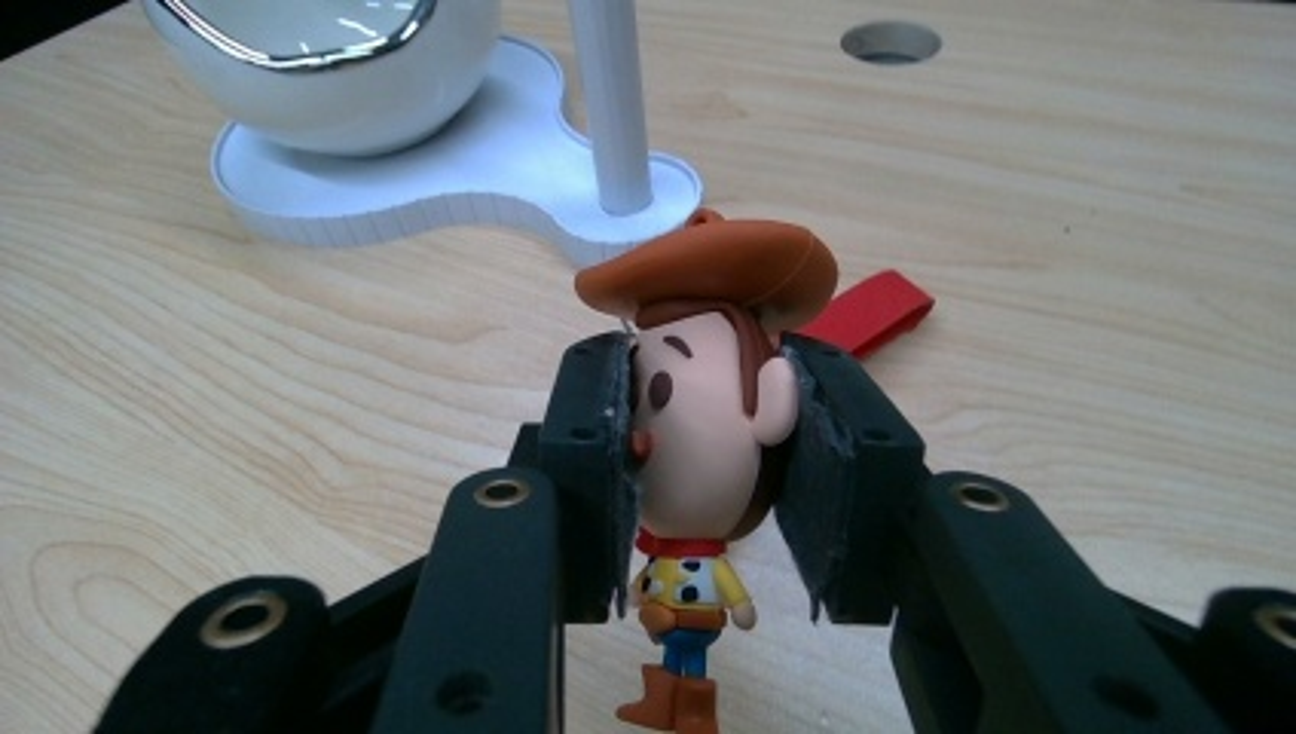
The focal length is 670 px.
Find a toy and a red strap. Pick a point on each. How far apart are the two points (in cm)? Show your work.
Toy: pixel (704, 444), depth ≈ 8.6 cm
Red strap: pixel (869, 313), depth ≈ 20.2 cm
Difference across the image ≈ 6.6 cm
Depth difference = 20.2 - 8.6 = 11.6 cm
Straight-line distance = √(difference across the image² + depth difference²) = √(6.6² + 11.6²) = 13.3 cm
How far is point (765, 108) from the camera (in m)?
0.311
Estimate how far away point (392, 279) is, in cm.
25.7
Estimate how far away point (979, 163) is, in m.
0.268
